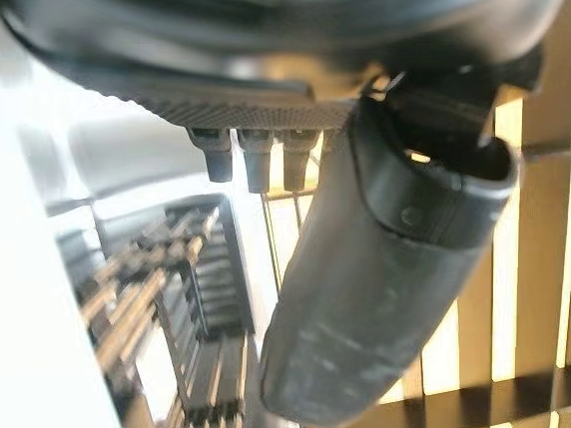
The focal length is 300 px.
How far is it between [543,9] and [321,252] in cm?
5.4

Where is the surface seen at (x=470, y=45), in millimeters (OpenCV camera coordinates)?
(29, -26, 47)

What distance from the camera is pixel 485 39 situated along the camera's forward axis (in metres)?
0.046

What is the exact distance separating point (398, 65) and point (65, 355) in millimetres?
105

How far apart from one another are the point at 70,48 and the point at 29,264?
0.183 feet

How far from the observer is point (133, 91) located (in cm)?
6.1

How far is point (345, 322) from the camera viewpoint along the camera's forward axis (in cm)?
6.5

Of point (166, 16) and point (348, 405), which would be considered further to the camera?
point (348, 405)

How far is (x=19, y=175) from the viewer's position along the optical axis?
0.266 ft

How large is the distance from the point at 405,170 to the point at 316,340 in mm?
44

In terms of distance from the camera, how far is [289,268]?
76mm

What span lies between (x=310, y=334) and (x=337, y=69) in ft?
0.182

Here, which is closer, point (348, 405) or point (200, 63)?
point (200, 63)

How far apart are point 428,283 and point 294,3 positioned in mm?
51

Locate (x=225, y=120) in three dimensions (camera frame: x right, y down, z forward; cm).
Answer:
(-1.6, -2.5, 8.3)

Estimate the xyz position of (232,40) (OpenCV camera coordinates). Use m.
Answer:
(-0.008, -0.027, 0.047)

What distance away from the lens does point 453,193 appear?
0.155 ft

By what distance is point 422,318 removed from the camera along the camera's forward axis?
61 mm

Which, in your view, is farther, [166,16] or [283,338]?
[283,338]

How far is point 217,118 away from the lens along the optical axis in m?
0.082

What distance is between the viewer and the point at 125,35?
0.157 ft
